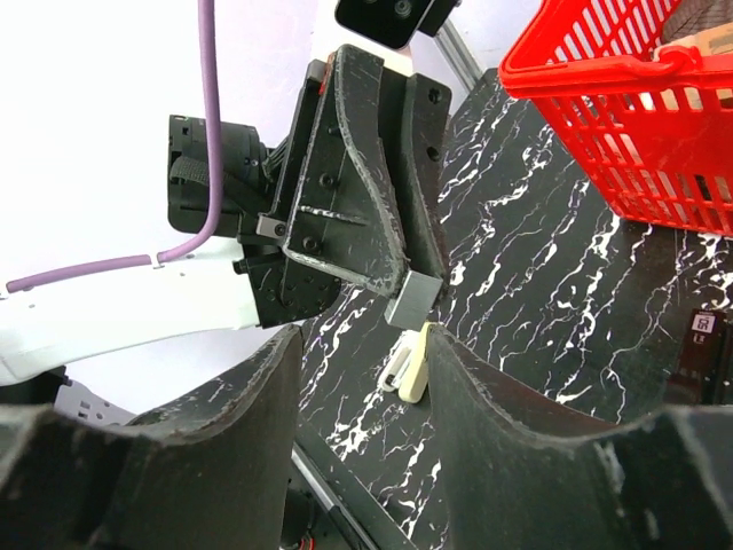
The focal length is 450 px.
claw tip to the red basket at pixel column 655, row 154 distance ... 34.7 cm
